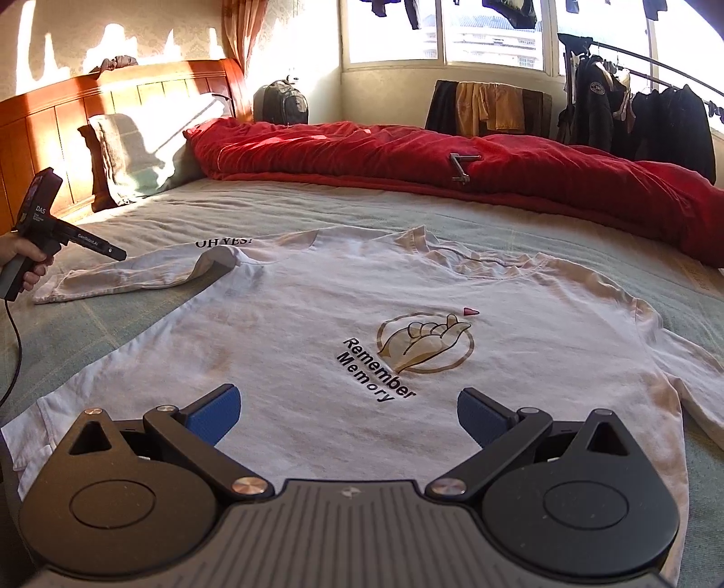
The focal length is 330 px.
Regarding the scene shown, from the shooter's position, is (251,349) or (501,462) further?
(251,349)

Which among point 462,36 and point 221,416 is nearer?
point 221,416

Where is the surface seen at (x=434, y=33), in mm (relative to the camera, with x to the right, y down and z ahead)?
(612, -1994, 1756)

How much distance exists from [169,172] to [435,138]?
93.5cm

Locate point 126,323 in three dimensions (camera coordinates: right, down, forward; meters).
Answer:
(-0.244, 0.014, 0.312)

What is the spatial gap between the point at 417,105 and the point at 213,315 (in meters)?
2.405

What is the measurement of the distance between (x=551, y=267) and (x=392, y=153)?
0.530 meters

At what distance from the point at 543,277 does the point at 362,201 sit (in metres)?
0.425

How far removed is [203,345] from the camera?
0.903 feet

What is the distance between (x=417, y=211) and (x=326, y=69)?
2251 millimetres

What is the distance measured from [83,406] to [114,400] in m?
0.035

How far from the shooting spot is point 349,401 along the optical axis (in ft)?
0.710

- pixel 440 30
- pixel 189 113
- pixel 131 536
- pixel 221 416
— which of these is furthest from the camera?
pixel 440 30

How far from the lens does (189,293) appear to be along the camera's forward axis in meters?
0.359

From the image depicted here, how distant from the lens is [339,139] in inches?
33.56

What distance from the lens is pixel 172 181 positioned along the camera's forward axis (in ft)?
3.523

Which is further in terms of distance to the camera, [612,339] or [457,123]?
[457,123]

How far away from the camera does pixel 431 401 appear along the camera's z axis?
211mm

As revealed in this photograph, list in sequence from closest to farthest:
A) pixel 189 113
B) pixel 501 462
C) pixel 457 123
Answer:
1. pixel 501 462
2. pixel 189 113
3. pixel 457 123

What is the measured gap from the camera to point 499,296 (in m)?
0.319

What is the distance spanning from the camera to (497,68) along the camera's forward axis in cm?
169.1

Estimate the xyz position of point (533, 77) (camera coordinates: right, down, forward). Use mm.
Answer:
(1224, -1554, 1593)

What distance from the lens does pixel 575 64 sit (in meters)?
1.002
